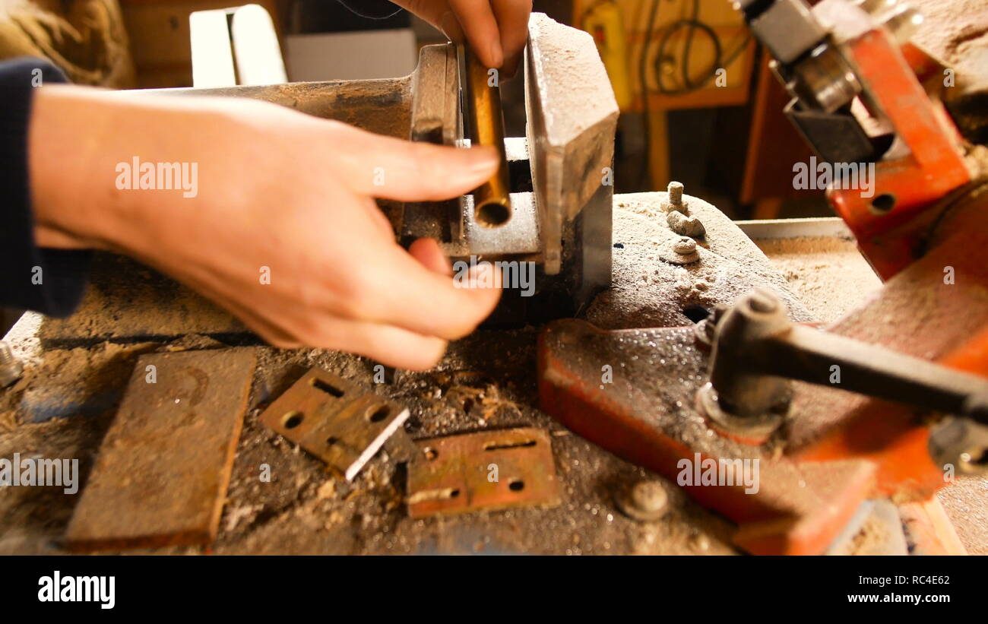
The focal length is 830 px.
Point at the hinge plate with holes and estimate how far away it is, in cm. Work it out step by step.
Position in the image: (483, 473)
Edges: (408, 481), (554, 463)
Size in the image = √((554 - 408)² + (481 - 463)²) = 147 px
Physical size ≈ 6.4 cm
Distance from the camera = focal length · physical size / size in the image = 830 · 6.4 / 147 = 36.1 cm
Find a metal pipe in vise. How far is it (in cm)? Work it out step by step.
Position in the image: (485, 134)
Edges: (463, 45), (497, 225)
Size in the image = √((497 - 463)² + (225 - 45)²) = 183 px
Physical size ≈ 8.7 cm
Distance from the camera = focal length · physical size / size in the image = 830 · 8.7 / 183 = 39.5 cm
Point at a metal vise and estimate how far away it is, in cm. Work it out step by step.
Position in the image: (536, 163)
Edges: (172, 92), (611, 226)
Size in the image = √((611 - 172)² + (226 - 92)²) = 459 px
Physical size ≈ 22.3 cm
Distance from the camera = focal length · physical size / size in the image = 830 · 22.3 / 459 = 40.3 cm
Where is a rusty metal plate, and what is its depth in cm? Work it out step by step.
Position in the image: (166, 452)
Edges: (111, 547), (227, 350)
Size in the image = √((227 - 111)² + (547 - 350)²) = 229 px
Physical size ≈ 10.1 cm
Distance from the camera = focal length · physical size / size in the image = 830 · 10.1 / 229 = 36.6 cm
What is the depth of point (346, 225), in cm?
29.6
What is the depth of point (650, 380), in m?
0.38
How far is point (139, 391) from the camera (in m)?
0.40
